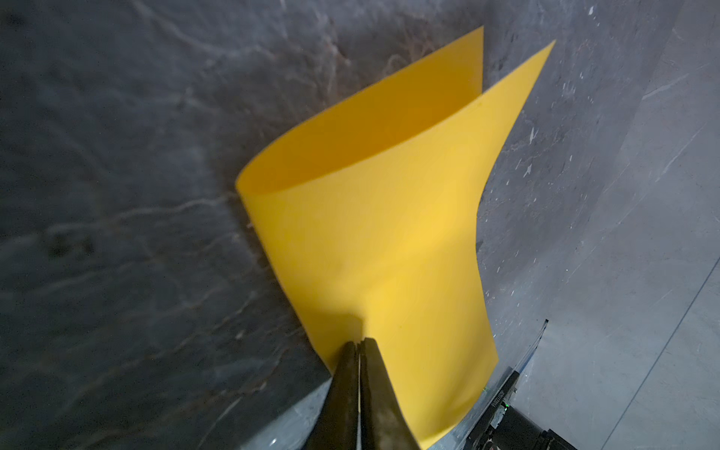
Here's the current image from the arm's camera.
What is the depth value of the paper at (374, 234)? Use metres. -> 0.080
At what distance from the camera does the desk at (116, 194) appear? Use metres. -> 0.039
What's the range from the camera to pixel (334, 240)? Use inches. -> 2.8
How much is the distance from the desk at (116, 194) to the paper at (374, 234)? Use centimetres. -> 5.9
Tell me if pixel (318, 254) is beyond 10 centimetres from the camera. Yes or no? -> no
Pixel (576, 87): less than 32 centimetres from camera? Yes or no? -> yes
